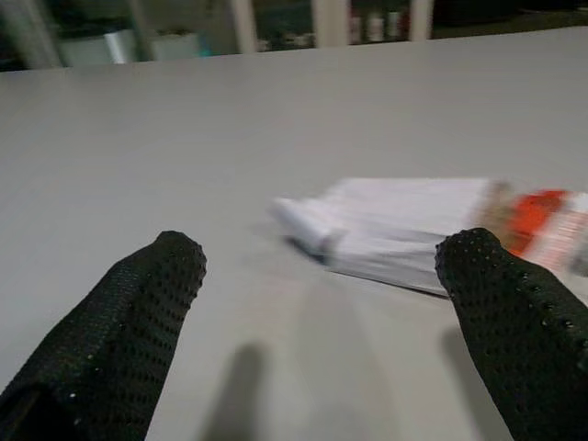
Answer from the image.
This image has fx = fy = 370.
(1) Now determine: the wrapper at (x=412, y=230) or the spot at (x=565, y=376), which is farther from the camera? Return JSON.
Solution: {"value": "wrapper at (x=412, y=230)"}
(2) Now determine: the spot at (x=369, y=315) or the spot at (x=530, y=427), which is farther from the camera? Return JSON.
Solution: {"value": "spot at (x=369, y=315)"}
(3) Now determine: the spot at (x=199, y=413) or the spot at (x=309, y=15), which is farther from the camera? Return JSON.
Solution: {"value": "spot at (x=309, y=15)"}
